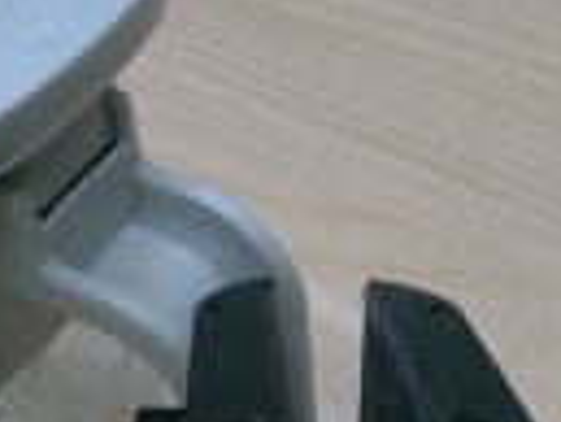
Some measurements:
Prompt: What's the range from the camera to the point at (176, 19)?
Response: 32.5 cm.

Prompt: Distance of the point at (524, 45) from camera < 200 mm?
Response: No.

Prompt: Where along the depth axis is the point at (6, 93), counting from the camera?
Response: 9.1 cm.

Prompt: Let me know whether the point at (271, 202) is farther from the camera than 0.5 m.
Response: No.

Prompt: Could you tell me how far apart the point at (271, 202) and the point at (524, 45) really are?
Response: 11.0 cm.

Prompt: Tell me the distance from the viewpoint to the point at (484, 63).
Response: 30.4 cm.

